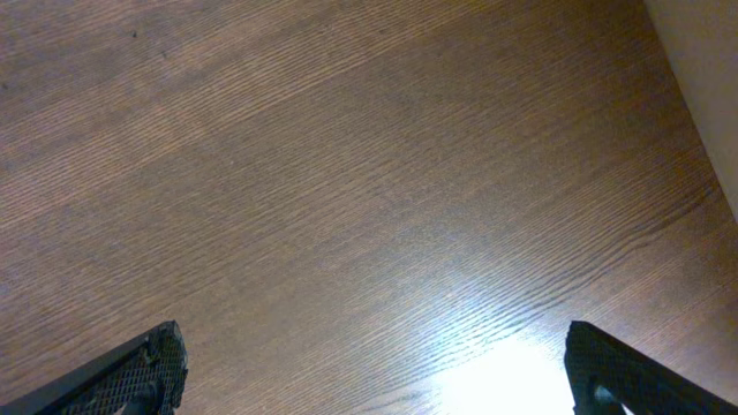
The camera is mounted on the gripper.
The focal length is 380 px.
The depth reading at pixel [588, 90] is 13.9 inches.
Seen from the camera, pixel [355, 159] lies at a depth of 12.3 inches.
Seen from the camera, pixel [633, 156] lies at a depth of 14.2 inches.
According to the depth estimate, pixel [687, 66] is 14.1 inches from the camera.
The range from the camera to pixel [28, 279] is 10.5 inches.
